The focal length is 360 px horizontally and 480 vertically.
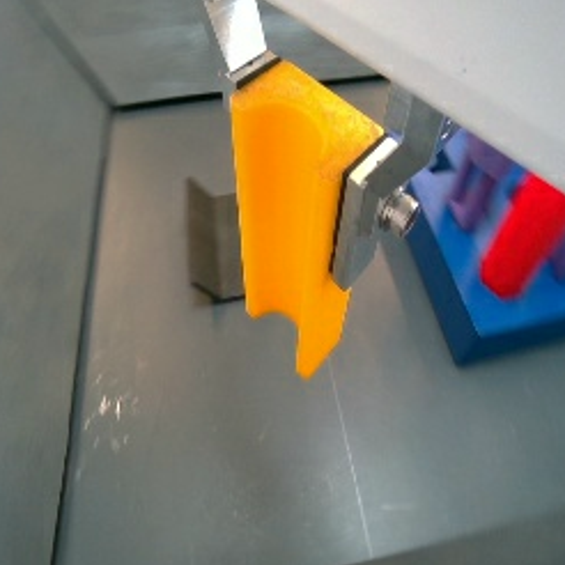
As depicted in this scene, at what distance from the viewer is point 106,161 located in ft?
1.629

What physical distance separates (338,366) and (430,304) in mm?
121

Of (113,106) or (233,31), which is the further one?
(113,106)

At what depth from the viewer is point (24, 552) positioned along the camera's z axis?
264mm

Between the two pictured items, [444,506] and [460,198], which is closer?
[444,506]

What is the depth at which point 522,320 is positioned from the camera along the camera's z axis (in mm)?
330

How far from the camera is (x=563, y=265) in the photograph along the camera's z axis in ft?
1.124

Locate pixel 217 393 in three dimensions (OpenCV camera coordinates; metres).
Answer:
(-0.064, 0.081, 0.348)

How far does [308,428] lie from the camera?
335 mm

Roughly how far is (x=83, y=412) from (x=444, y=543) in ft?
1.088

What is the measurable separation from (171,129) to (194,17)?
0.137 metres

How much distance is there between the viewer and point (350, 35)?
0.080 meters

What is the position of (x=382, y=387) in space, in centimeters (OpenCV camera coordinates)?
(9.8, 7.7, 35.3)

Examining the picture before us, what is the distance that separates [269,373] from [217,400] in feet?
0.181

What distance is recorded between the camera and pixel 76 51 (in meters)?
0.523

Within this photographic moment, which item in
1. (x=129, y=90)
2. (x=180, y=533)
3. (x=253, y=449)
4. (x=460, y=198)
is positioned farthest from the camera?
(x=129, y=90)

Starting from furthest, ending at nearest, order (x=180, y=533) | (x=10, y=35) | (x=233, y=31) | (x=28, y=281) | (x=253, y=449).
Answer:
(x=10, y=35) → (x=28, y=281) → (x=253, y=449) → (x=180, y=533) → (x=233, y=31)

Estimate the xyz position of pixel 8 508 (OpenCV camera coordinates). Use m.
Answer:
(-0.209, 0.130, 0.267)

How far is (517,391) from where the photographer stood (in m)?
0.353

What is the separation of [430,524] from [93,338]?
1.145ft

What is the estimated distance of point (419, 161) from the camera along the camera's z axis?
0.324 feet

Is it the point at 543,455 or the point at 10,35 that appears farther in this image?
the point at 10,35

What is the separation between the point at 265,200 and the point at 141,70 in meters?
0.492
